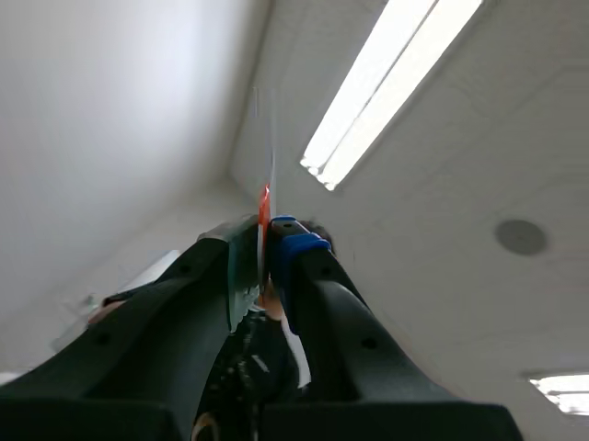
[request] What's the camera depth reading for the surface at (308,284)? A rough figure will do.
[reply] The depth is 89 mm.
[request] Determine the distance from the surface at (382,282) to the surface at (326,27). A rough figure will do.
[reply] roughly 1425 mm
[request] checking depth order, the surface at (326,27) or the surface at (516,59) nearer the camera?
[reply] The surface at (516,59) is the nearer one.
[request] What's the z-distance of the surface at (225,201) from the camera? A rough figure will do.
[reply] That's 2553 mm.
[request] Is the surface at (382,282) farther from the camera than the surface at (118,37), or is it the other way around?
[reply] The surface at (382,282) lies farther out.
